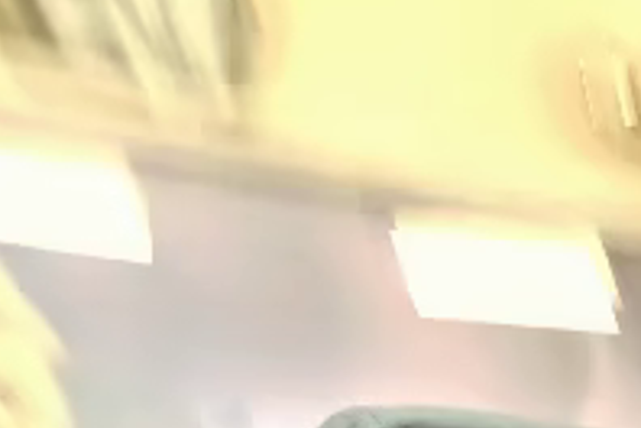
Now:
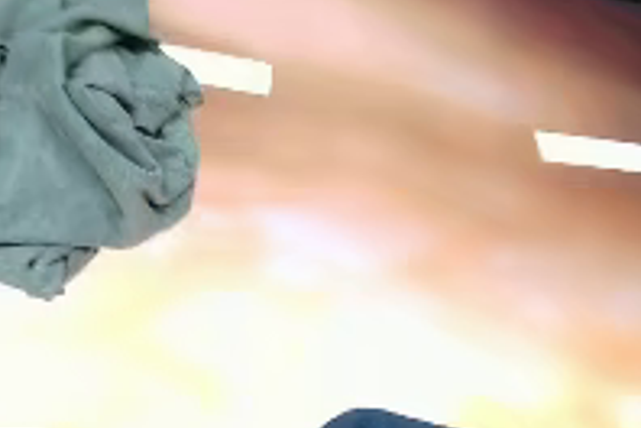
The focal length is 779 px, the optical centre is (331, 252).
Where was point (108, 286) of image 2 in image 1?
out of view
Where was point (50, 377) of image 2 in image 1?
out of view
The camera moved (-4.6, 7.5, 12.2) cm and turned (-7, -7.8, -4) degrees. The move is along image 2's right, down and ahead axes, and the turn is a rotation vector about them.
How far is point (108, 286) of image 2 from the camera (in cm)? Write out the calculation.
Same point in image 1: out of view, so can't triangulate
Depth by eye: about 48.6 cm
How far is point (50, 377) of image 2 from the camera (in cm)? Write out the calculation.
Same point in image 1: out of view, so can't triangulate
Depth by eye: about 44.9 cm
